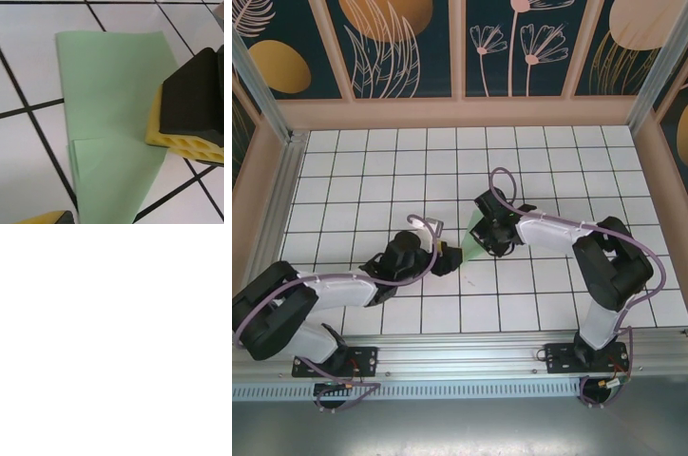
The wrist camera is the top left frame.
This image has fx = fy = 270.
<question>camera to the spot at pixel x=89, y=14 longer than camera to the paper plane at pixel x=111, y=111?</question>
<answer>Yes.</answer>
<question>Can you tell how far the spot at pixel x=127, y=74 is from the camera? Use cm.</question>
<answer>25.1</answer>
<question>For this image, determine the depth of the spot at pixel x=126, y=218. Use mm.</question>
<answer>178</answer>
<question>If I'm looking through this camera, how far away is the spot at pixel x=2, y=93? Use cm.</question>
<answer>19.5</answer>
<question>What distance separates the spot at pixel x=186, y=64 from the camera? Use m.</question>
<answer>0.162</answer>
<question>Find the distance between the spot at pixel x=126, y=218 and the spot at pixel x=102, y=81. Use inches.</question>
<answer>4.4</answer>
